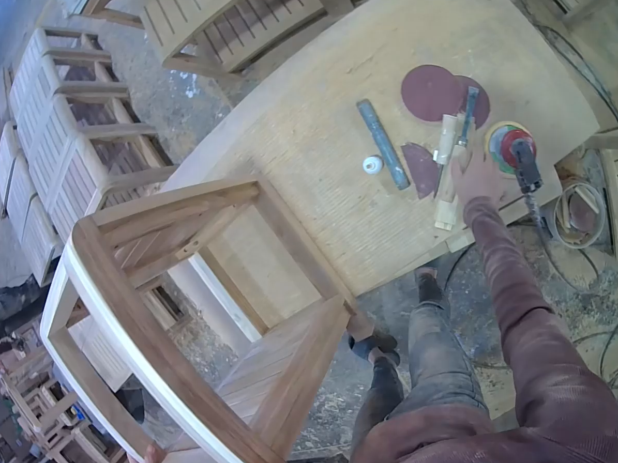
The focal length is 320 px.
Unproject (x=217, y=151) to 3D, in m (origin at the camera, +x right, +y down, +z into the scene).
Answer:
(-0.229, -0.204, 0.763)

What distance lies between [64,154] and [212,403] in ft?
3.924

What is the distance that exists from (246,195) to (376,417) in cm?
55.6

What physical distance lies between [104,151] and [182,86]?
0.490 m

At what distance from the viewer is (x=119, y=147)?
1275mm

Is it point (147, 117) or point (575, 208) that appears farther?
point (147, 117)

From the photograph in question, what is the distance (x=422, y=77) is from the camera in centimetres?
55.4

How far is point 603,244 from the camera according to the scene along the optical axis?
83.4cm

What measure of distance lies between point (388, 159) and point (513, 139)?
0.252 m

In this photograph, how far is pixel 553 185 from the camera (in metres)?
0.537

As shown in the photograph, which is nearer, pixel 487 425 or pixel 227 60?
pixel 487 425

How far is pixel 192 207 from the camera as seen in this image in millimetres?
483

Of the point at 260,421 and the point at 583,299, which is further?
the point at 583,299

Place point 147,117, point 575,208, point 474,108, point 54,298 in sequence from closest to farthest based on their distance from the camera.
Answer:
1. point 54,298
2. point 474,108
3. point 575,208
4. point 147,117

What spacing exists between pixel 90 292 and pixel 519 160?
65.9cm

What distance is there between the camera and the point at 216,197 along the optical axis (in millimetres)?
553

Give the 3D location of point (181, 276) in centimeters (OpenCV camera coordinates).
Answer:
(-37.2, 12.4, 86.9)

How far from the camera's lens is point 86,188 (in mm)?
960

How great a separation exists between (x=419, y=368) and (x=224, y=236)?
57.5 cm

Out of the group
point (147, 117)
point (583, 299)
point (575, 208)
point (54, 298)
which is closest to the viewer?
point (54, 298)

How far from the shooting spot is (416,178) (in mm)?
617

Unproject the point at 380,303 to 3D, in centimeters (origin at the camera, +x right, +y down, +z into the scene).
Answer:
(27.5, 27.9, 118.9)

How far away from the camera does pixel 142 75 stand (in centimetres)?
128.8
